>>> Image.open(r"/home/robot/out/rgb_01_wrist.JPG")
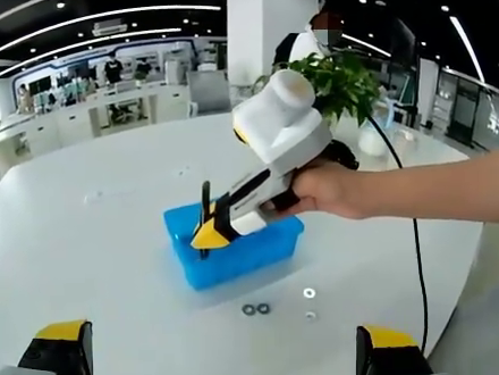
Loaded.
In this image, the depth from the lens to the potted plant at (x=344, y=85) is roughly 611 mm.
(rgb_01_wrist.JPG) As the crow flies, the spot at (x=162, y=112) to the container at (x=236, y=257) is 2458 mm.
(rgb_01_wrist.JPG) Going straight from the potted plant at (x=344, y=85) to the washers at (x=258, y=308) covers 620 mm.
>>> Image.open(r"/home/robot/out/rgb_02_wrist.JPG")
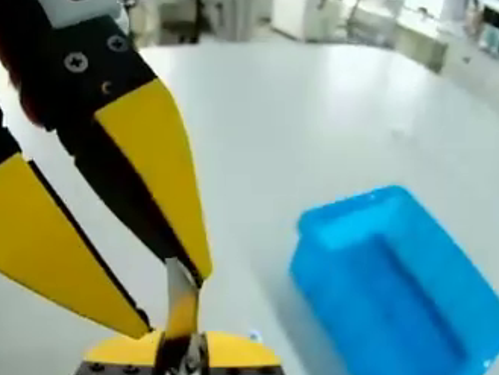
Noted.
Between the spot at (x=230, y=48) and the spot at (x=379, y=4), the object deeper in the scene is the spot at (x=379, y=4).
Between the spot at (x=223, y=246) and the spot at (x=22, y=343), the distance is 175 mm.
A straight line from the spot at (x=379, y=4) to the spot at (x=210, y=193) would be 2541 mm long.
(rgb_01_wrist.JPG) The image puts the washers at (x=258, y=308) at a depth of 258 mm.
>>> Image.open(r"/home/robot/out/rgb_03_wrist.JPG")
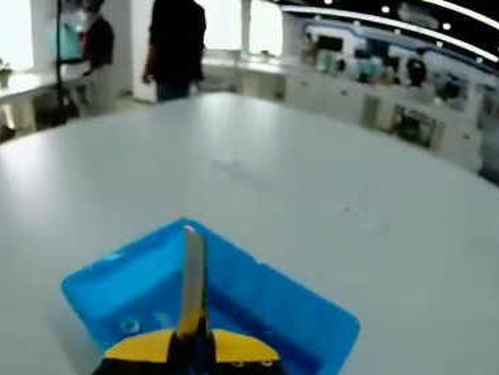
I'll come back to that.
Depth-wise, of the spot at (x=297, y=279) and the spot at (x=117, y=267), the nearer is the spot at (x=117, y=267).
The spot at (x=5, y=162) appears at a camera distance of 400 mm.
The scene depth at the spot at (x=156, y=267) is 222 mm.
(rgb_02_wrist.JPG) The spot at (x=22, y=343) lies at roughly 159 mm from the camera.
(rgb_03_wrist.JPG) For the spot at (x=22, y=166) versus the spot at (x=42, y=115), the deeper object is the spot at (x=42, y=115).
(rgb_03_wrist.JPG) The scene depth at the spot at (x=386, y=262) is 299 mm.
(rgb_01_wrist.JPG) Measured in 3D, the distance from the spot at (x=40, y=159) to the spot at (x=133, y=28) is 4593 mm.
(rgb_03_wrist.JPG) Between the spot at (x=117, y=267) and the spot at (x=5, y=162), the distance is 449 mm.
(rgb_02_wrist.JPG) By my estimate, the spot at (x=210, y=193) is 309 mm from the camera.
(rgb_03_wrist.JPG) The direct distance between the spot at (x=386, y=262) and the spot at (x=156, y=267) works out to 256 mm.
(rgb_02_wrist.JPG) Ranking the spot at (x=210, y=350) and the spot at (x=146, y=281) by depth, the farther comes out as the spot at (x=146, y=281).
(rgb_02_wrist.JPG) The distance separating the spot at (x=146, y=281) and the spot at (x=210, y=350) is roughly 150 mm.
